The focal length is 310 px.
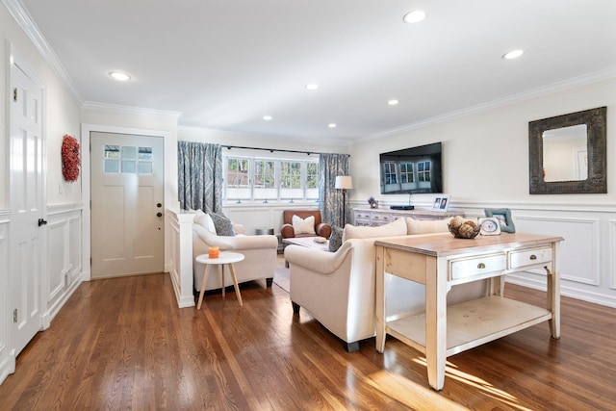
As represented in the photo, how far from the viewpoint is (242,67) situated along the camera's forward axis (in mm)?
3070

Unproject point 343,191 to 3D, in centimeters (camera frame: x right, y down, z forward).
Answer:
(79, -32, 700)

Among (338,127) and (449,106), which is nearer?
(449,106)

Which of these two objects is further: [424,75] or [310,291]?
[424,75]

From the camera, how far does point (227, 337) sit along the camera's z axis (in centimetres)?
250

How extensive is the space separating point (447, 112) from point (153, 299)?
15.2 ft

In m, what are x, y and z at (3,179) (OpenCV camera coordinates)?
(-1.93, -0.16, 1.97)

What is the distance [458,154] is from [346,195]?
2.80 meters

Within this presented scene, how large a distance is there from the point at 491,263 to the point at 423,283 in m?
0.53

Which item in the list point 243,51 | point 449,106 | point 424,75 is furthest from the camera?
point 449,106

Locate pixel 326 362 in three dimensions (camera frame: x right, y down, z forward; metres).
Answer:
(0.13, 1.06, 2.11)

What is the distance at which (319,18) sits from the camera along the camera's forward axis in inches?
87.4

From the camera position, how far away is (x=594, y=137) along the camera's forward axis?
3.30 m

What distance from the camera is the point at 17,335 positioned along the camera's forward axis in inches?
85.1

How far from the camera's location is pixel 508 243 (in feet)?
6.90

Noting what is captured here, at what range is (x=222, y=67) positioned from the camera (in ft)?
10.1

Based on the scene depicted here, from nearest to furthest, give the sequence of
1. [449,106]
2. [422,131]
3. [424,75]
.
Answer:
1. [424,75]
2. [449,106]
3. [422,131]

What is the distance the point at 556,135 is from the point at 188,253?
4.35 meters

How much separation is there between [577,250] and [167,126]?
549 cm

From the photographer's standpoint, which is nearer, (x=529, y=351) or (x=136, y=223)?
(x=529, y=351)

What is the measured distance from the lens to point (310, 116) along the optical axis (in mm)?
4910

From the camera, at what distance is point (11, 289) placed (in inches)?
80.6

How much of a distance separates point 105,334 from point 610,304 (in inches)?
189
